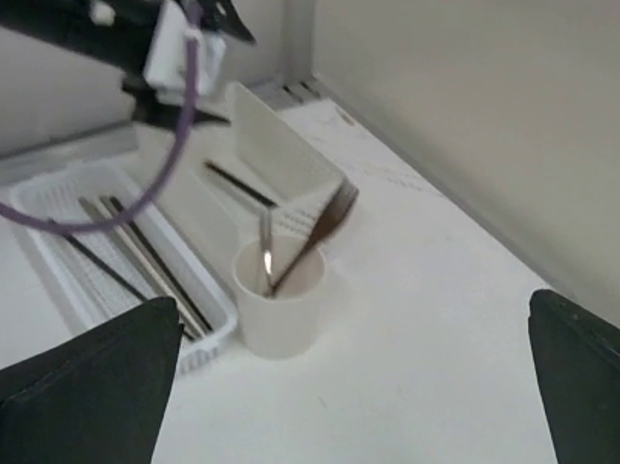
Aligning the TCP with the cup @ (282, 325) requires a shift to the left.
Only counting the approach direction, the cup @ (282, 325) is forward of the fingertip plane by 173 mm.
